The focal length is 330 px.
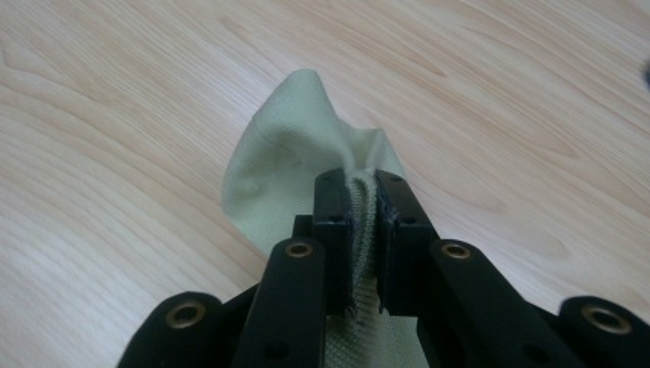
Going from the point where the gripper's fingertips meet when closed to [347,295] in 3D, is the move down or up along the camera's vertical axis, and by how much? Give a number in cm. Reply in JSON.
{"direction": "down", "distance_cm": 2.0}

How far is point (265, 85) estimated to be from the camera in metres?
0.21

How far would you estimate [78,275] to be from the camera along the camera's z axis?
0.16m

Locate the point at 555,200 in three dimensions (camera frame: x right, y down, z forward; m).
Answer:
(0.141, 0.010, 0.202)

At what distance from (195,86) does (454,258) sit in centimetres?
18.5

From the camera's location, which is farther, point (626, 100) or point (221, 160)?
point (626, 100)

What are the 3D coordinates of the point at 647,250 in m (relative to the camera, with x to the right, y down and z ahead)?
(0.192, 0.040, 0.197)

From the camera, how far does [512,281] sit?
18.3 cm

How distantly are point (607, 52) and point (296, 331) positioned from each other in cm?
31.2

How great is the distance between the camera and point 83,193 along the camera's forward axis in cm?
17.5

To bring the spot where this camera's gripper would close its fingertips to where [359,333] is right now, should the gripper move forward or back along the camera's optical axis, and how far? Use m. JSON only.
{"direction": "back", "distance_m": 0.027}

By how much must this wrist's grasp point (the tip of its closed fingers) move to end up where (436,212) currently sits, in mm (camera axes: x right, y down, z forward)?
(55, 10, 79)

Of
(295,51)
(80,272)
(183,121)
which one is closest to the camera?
(80,272)

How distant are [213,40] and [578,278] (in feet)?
0.86

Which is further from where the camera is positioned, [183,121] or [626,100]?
[626,100]

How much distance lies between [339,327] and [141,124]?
167 mm

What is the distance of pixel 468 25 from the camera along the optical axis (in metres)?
0.24

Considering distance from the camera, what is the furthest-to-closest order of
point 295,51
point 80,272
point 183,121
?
point 295,51, point 183,121, point 80,272

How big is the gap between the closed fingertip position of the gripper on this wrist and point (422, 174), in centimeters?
10.0

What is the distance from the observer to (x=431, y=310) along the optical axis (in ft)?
0.24

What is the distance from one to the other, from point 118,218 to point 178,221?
0.100 feet

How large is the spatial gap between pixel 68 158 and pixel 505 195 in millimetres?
250

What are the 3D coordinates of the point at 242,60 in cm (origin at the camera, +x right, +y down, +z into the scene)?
(-5.2, -7.8, 21.1)

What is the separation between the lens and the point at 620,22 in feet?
0.84

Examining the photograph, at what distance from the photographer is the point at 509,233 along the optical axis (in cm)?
19.2

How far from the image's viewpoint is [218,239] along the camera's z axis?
17.5cm

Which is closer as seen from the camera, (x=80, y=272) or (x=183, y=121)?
(x=80, y=272)
